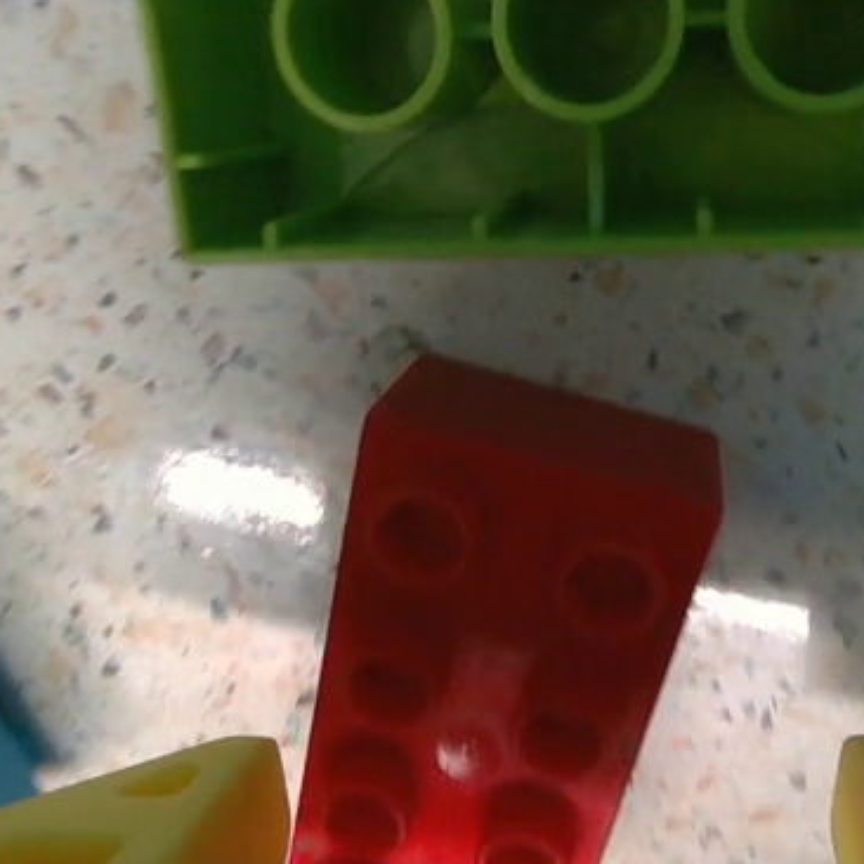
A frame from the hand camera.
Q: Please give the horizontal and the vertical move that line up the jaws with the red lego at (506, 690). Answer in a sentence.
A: Aligning the claw with the red lego at (506, 690) in the gripper's own frame takes 5 mm left and 14 mm up.
